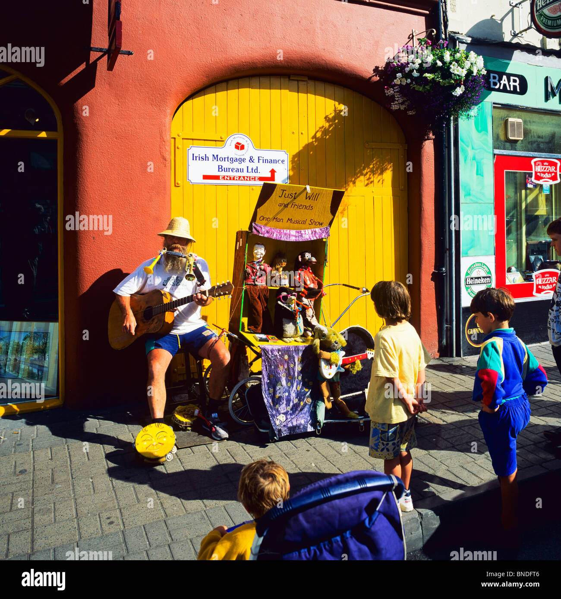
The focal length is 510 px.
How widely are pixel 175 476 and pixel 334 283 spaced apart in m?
2.76

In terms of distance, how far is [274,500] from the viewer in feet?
6.80

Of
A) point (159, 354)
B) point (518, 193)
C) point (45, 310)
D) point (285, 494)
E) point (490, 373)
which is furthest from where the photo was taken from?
point (518, 193)

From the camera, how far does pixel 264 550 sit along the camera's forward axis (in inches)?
73.0

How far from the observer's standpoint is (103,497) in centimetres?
370

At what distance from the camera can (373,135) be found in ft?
22.6

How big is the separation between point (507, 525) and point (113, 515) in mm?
2642

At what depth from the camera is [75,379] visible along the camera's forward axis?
17.6 feet

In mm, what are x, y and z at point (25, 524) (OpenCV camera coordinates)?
(-1684, 1485, 3375)

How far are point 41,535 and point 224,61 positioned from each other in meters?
5.05

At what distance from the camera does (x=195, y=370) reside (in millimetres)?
5961

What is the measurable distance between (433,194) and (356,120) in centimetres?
149

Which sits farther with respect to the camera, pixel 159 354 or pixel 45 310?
pixel 45 310

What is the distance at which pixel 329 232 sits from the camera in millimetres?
5574

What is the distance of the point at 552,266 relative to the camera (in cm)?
837

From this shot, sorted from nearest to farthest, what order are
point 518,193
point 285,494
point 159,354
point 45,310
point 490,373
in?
point 285,494 → point 490,373 → point 159,354 → point 45,310 → point 518,193

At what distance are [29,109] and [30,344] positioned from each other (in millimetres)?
2478

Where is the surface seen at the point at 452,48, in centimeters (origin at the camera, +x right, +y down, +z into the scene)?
(238, -350, 711)

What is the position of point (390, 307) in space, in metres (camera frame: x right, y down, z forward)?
(0.72, 0.05, 3.36)

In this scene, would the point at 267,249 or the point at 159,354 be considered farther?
the point at 267,249

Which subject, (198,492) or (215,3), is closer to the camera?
(198,492)

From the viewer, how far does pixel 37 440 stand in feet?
15.3

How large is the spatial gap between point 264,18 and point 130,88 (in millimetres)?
1904
